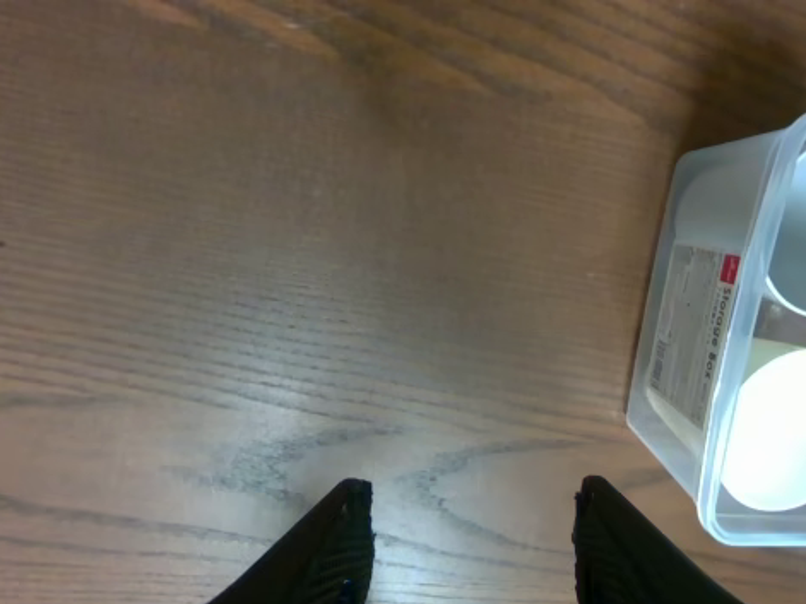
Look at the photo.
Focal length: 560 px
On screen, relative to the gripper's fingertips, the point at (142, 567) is lower.
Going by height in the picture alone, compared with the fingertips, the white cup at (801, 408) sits higher.
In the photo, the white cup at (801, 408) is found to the right of the gripper.
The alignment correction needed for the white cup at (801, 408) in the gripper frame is 15.2 cm right and 7.6 cm down.
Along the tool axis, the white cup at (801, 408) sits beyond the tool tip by 13.2 cm.
